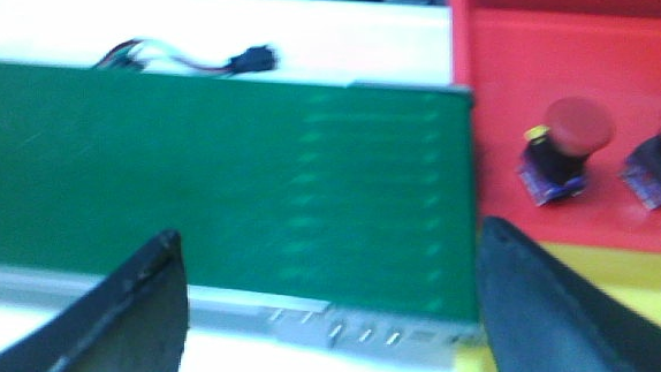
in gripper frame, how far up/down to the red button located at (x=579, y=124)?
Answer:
Down 0.053 meters
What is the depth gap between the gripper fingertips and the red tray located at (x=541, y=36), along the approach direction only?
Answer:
About 0.375 meters
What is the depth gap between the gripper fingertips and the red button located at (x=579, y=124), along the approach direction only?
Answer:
About 0.212 meters
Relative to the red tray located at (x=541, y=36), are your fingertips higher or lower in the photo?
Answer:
Lower
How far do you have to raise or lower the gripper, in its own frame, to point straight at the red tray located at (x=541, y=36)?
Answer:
Down 0.037 meters
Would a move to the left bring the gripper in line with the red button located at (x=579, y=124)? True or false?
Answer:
False
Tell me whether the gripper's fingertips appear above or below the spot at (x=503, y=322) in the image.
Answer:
Above
